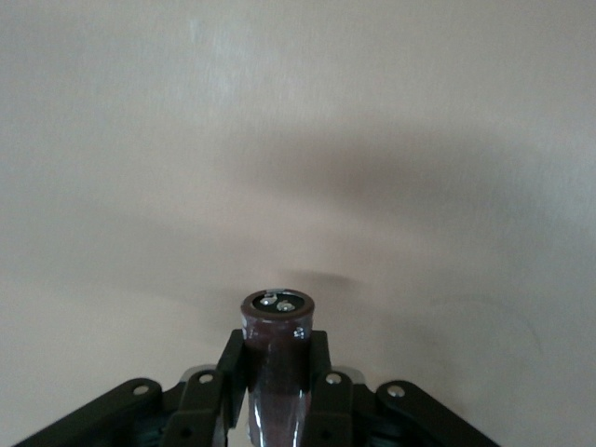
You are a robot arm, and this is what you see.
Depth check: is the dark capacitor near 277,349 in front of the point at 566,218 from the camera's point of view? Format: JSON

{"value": true}

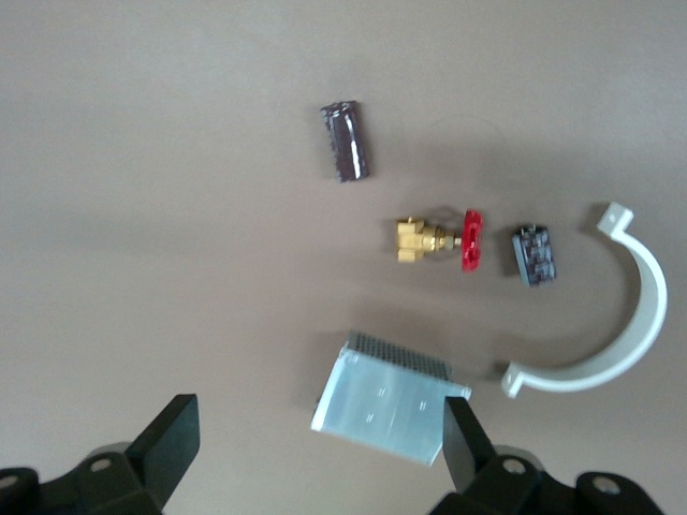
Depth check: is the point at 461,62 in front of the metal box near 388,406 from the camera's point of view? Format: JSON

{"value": true}

